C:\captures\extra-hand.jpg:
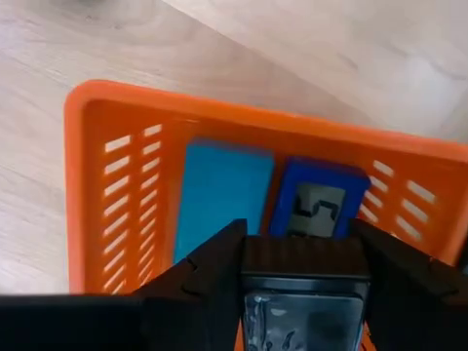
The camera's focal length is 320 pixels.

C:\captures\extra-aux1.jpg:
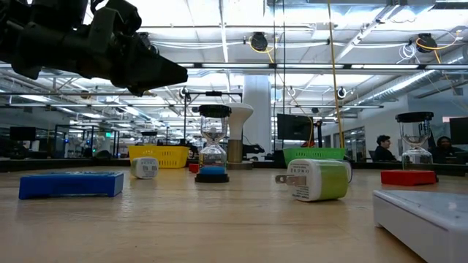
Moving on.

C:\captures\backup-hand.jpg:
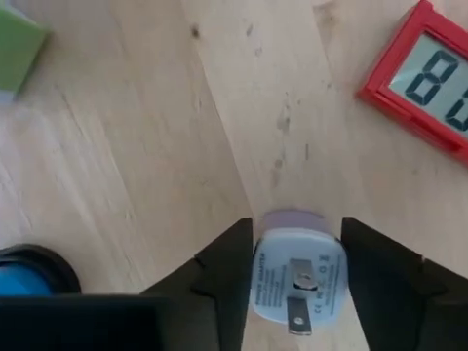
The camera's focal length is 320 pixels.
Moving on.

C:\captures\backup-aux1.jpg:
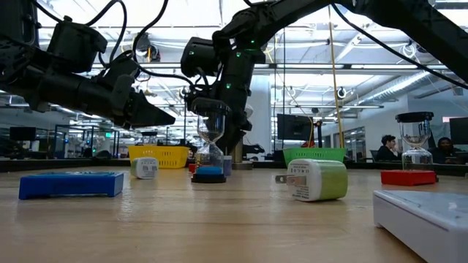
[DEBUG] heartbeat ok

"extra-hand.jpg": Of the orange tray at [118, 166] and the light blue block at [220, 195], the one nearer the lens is the orange tray.
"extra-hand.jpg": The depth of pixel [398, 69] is 12.4 cm.
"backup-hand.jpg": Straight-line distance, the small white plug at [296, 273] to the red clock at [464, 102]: 8.2 cm.
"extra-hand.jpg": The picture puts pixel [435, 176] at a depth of 9.4 cm.
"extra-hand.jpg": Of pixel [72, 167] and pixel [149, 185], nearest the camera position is pixel [72, 167].
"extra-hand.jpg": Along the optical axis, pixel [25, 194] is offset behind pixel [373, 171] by 3.1 cm.
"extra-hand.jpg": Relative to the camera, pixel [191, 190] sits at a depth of 13.1 cm.
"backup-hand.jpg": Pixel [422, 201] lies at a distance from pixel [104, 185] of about 13.0 cm.
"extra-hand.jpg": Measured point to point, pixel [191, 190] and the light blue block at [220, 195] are 1.2 cm apart.
